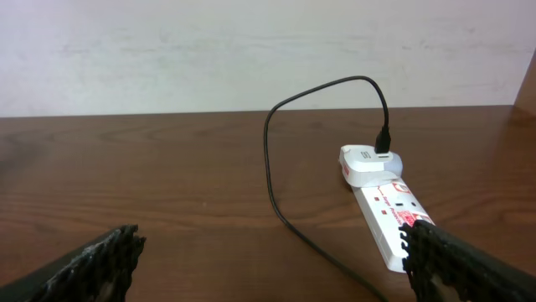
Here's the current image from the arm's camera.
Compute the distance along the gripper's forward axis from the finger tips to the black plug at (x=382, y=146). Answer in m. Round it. 0.24 meters
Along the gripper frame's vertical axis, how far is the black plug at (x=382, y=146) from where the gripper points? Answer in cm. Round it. down 7 centimeters
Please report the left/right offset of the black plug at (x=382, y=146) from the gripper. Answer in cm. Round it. right 14 centimeters
